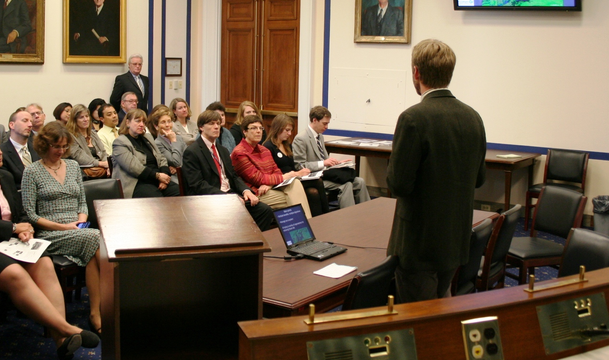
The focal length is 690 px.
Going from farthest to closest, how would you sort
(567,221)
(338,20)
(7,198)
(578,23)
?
(338,20), (578,23), (567,221), (7,198)

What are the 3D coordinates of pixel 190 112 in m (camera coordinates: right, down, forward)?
(-1.25, -0.74, 7.46)

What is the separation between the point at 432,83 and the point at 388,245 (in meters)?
0.68

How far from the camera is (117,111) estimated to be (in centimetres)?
823

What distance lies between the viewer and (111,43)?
8.24 meters

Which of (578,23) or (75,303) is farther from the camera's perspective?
(578,23)

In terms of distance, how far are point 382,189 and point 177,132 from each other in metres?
2.61

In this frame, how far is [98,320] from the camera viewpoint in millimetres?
3963

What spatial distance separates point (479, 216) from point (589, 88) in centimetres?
319

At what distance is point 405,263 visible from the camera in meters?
2.71

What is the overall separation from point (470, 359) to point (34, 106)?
538cm

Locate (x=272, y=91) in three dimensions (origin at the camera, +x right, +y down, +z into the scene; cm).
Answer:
(-42, -115, 889)

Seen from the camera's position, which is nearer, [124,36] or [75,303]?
[75,303]

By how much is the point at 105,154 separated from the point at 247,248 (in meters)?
4.62

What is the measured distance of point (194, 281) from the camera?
2218mm

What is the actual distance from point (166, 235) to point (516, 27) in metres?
6.00

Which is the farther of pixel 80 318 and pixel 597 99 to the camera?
pixel 597 99

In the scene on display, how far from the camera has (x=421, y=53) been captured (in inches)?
102

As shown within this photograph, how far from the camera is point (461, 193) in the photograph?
2.64 m

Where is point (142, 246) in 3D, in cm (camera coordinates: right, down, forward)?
(-43, 17, 179)

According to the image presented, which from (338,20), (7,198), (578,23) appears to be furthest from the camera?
(338,20)

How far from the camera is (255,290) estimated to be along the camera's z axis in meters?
2.02

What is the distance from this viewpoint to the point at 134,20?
8.51 m
